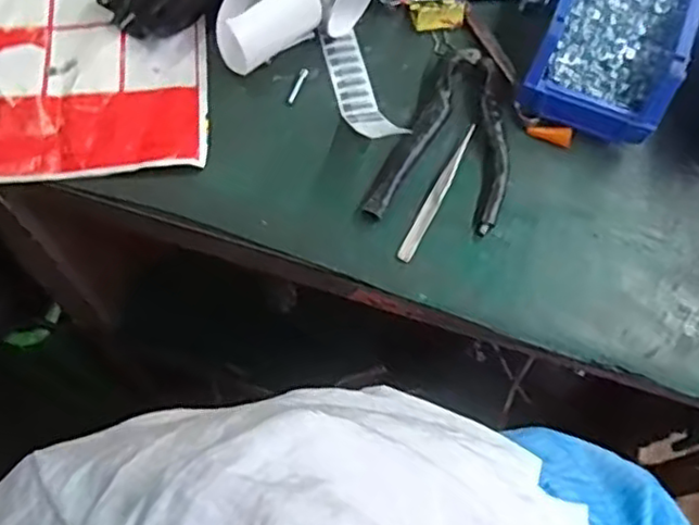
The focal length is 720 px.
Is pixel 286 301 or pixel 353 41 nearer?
pixel 353 41

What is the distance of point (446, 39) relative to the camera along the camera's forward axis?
0.627 metres

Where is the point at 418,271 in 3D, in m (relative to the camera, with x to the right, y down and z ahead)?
(0.049, 0.005, 0.533)

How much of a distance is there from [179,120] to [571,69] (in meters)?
0.316

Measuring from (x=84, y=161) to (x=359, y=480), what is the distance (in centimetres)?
43.3

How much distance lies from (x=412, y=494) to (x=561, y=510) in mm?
105

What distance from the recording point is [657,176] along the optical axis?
1.931 feet

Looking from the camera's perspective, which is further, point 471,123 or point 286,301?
point 286,301

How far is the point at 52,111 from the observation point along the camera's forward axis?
57.1 cm

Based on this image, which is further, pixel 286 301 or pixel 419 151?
pixel 286 301

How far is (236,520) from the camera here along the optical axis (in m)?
0.155

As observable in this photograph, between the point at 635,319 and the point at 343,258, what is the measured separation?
0.685 ft

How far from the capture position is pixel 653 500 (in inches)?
13.43

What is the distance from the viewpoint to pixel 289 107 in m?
0.590

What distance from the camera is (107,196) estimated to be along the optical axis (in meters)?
0.549

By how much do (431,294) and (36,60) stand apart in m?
0.386

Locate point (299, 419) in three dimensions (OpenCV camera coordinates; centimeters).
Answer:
(-1.4, 4.0, 18.9)

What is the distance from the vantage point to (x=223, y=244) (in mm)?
544

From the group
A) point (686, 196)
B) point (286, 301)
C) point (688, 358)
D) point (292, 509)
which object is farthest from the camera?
point (286, 301)

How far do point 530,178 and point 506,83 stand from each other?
0.088 metres

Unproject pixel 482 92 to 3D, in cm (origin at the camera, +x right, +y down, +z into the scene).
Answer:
(10.7, -14.0, 59.3)

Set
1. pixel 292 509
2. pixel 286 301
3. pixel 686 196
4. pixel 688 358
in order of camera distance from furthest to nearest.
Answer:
pixel 286 301
pixel 686 196
pixel 688 358
pixel 292 509

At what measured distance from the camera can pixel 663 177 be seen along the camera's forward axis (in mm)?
589
